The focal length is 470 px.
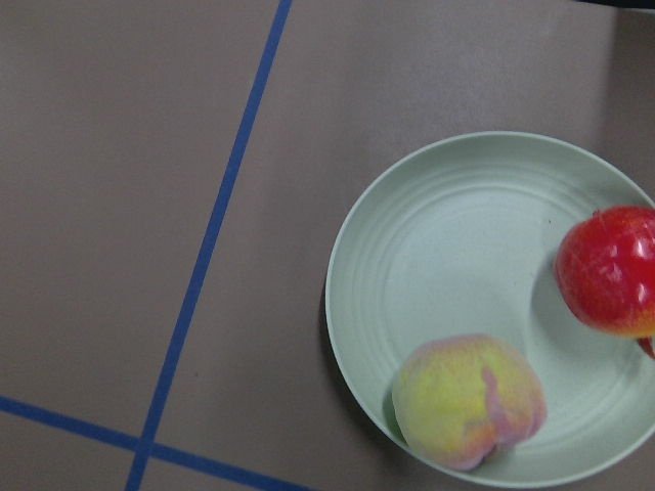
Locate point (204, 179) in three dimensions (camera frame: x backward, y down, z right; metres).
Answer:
(-0.367, -0.050, -0.096)

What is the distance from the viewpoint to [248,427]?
328 millimetres

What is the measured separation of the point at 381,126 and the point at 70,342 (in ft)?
0.93

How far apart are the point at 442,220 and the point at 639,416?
0.17 m

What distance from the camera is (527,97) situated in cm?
35.7

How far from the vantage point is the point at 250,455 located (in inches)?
12.76

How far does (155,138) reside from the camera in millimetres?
378

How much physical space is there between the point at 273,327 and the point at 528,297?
178mm

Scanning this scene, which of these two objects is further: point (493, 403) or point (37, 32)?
point (37, 32)

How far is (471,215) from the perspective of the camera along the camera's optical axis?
0.34m

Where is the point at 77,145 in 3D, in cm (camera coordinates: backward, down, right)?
(-38.2, -8.0, -20.3)

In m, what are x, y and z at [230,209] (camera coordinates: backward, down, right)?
(-0.360, -0.026, -0.074)

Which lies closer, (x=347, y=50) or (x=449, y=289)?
(x=449, y=289)

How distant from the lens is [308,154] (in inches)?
14.30

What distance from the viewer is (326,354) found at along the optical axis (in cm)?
33.3

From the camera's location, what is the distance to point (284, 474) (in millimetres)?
320

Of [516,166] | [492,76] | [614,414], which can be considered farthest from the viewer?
[492,76]

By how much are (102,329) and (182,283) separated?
6.8 centimetres

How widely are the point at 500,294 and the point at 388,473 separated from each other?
14.2 cm

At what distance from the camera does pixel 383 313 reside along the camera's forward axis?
0.32 metres

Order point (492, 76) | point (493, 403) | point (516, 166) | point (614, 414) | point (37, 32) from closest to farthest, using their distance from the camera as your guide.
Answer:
point (493, 403), point (614, 414), point (516, 166), point (492, 76), point (37, 32)

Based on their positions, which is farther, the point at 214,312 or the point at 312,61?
the point at 312,61

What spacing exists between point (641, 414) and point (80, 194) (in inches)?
16.65
